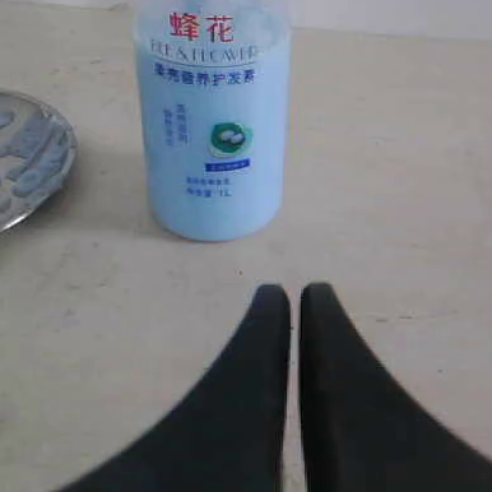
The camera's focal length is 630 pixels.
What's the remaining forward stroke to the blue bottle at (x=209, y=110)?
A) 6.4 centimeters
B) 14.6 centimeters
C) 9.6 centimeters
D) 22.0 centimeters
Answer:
D) 22.0 centimeters
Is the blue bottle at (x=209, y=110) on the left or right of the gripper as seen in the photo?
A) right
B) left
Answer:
B) left
